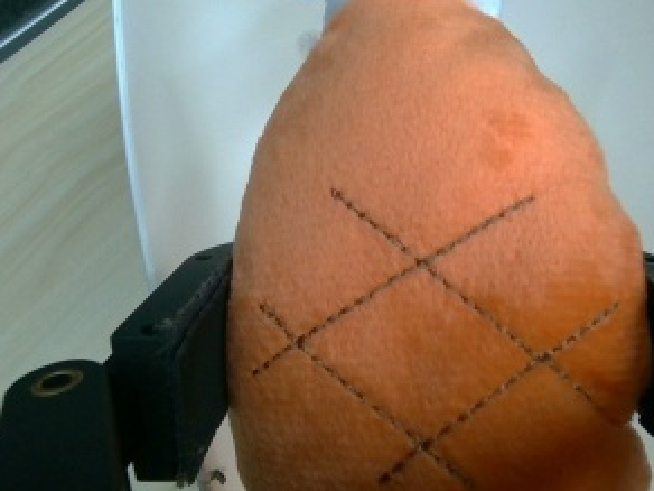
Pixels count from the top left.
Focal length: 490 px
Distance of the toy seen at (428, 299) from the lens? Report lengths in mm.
68 millimeters or so.
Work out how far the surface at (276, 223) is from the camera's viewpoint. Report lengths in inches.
I'd say 3.0 inches.
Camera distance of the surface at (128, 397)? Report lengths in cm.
That's 6.9 centimeters.
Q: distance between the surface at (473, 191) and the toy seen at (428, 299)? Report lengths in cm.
Close to 1.7 centimeters.
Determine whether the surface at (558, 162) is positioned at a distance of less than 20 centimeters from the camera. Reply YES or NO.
YES
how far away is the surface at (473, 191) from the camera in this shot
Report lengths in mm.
It's roughly 68 millimeters from the lens.
